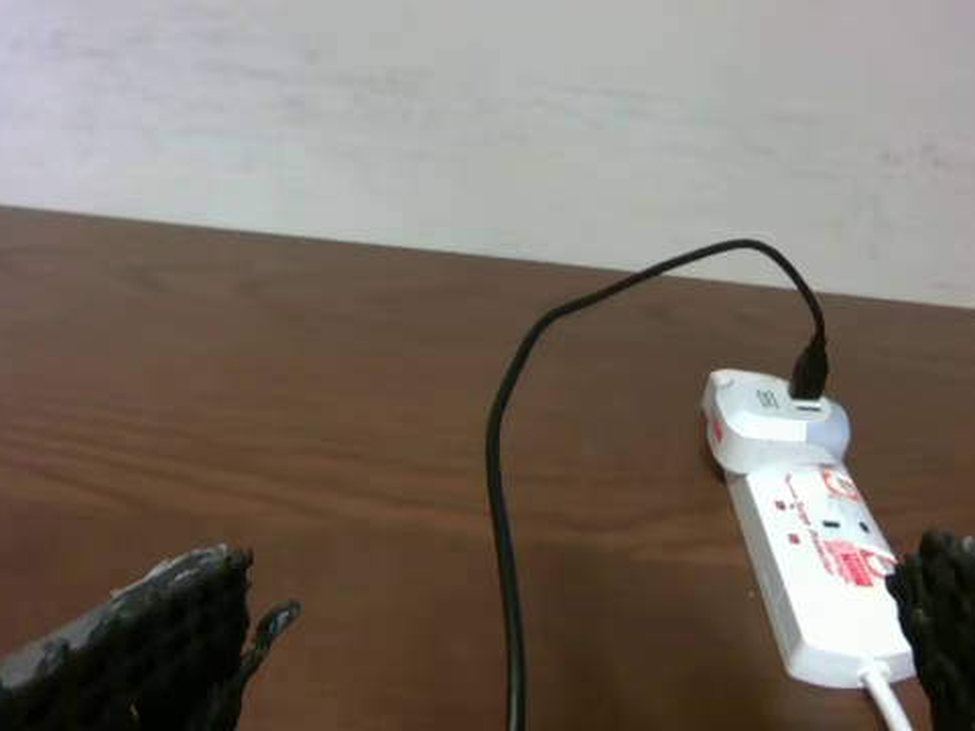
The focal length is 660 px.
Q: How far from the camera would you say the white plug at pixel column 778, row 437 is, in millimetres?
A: 342 mm
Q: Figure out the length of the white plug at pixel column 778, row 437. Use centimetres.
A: 16.2 cm
